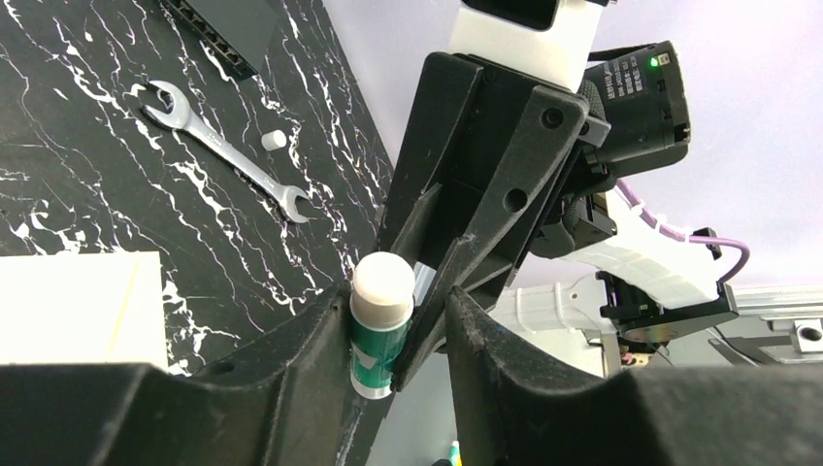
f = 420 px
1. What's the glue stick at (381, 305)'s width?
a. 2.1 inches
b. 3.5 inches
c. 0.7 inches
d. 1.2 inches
c
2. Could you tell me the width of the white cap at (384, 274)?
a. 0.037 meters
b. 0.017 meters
b
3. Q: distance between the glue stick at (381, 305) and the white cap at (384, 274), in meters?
0.009 meters.
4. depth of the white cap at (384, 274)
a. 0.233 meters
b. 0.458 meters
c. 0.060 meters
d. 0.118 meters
d
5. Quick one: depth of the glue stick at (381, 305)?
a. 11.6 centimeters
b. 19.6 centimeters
a
